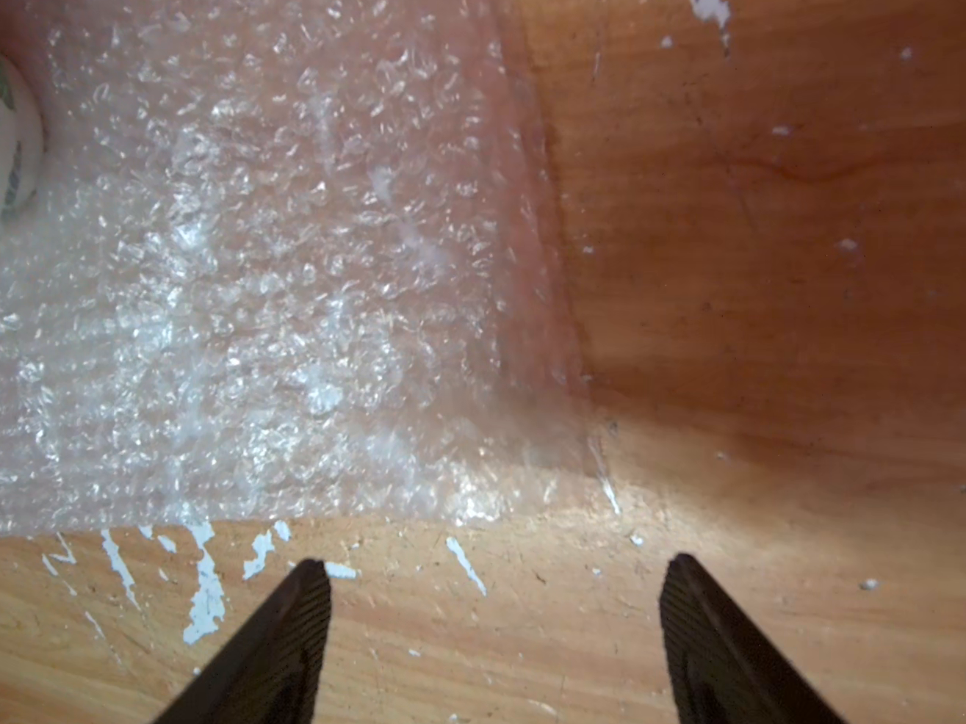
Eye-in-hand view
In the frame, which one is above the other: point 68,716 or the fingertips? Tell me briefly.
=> The fingertips appear above point 68,716 in the frame.
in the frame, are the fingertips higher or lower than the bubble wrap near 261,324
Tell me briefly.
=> In the frame, the fingertips appear lower than the bubble wrap near 261,324.
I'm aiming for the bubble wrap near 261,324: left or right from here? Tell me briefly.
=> To bring the tool in line with the bubble wrap near 261,324, nudge it left.
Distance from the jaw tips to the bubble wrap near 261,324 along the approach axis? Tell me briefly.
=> To be level with the bubble wrap near 261,324, the gripper must still advance 6.9 centimeters.
